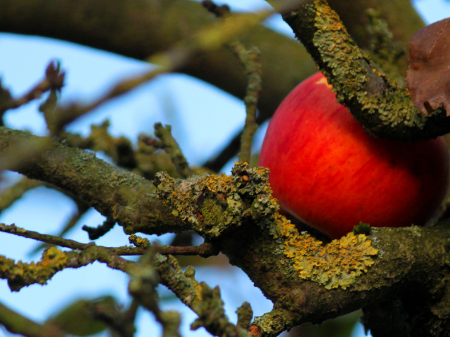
What's farther from the viewpoint: the red apple near [348, 167] or the thin twig near [67, 243]?
Answer:
the red apple
How long is the red apple near [348, 167] in reality?
Answer:
76 millimeters
Please give distance of the red apple near [348, 167] from the thin twig near [67, 243].
Answer:
124 millimeters
